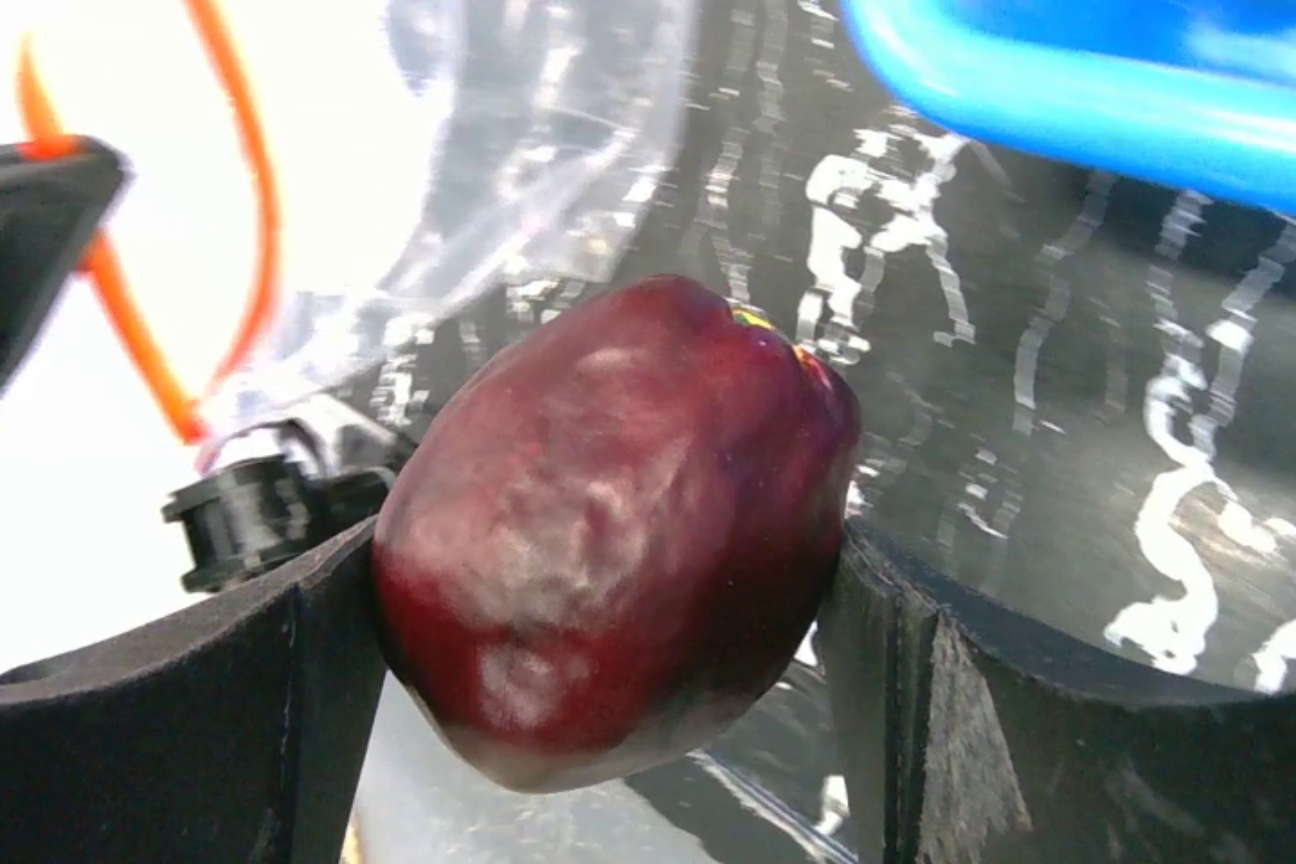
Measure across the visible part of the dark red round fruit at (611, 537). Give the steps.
Actual size: about 6.7 cm
Edges: (432, 426), (795, 651)
Apparent size = sqrt((795 - 432)^2 + (651 - 426)^2) = 427 px
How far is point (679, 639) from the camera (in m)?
0.105
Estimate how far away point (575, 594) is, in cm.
10.0
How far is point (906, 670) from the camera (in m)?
0.095
